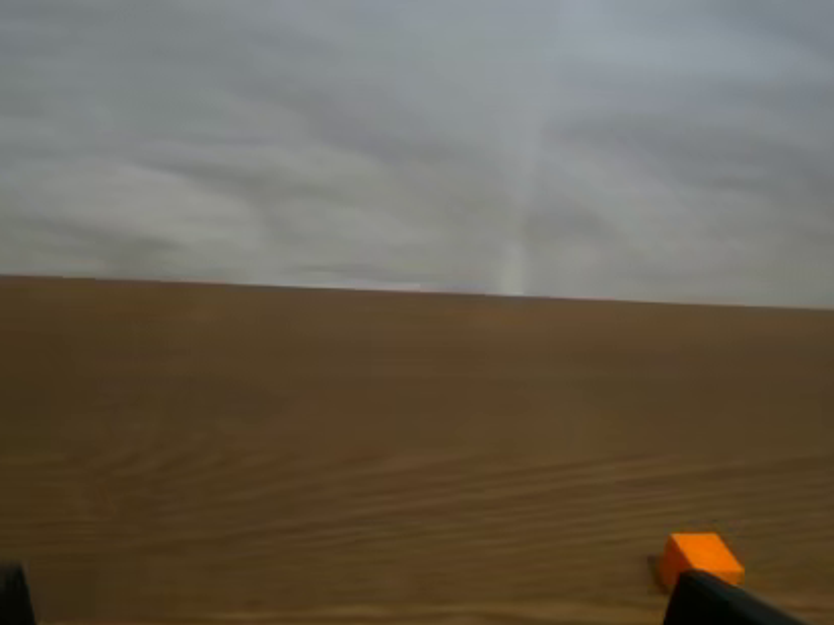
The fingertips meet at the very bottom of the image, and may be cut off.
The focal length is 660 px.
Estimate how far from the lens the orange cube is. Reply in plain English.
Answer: The depth of the orange cube is 0.332 m.
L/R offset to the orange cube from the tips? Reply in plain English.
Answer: Measured left/right from the fingertips, the orange cube sits 0.167 m right.
